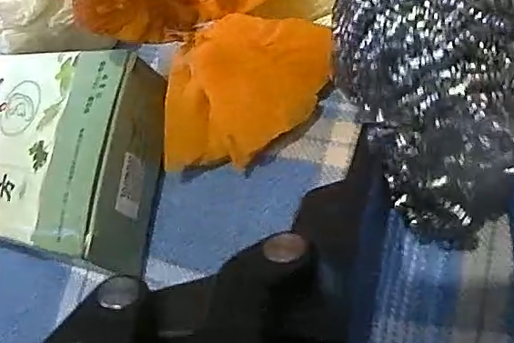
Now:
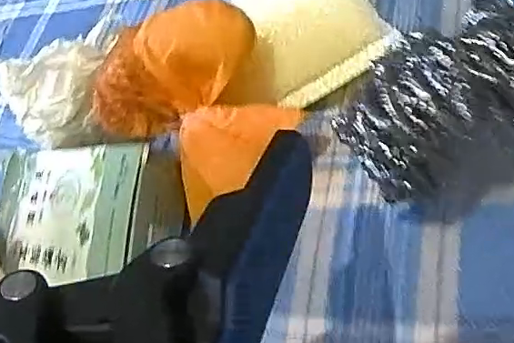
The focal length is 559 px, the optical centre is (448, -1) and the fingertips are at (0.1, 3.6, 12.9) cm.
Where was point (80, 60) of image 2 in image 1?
out of view
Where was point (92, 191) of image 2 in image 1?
[55, 105]
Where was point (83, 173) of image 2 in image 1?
[45, 83]
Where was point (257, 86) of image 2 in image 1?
[287, 3]
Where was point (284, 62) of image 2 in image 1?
out of view
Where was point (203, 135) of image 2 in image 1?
[232, 50]
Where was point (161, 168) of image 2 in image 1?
[143, 87]
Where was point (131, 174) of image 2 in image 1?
[110, 88]
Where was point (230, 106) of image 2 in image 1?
[271, 19]
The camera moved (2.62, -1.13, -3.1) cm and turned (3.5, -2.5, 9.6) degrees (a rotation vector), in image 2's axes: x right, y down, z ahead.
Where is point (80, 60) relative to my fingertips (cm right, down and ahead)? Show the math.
Same point in image 1: out of view, so can't triangulate
Estimated depth ≈ 16.5 cm
Right of the camera ≈ -12.9 cm
Down from the camera ≈ 2.2 cm
Offset = (right, down, depth) - fingertips = (-12.9, 2.2, 16.5) - (0.1, 3.6, 12.9) = (-13.0, -1.4, 3.6) cm
If I closed now, would that point be between the fingertips? no
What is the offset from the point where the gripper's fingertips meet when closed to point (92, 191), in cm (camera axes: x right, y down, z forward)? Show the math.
Same point in image 1: (55, 105)
Lens distortion: too large to triangulate
Estimated depth ≈ 15.0 cm
Right of the camera ≈ -11.8 cm
Down from the camera ≈ 6.4 cm
Offset = (right, down, depth) - fingertips = (-11.8, 6.4, 15.0) - (0.1, 3.6, 12.9) = (-11.9, 2.8, 2.1) cm
If I closed now, would that point be between the fingertips? no
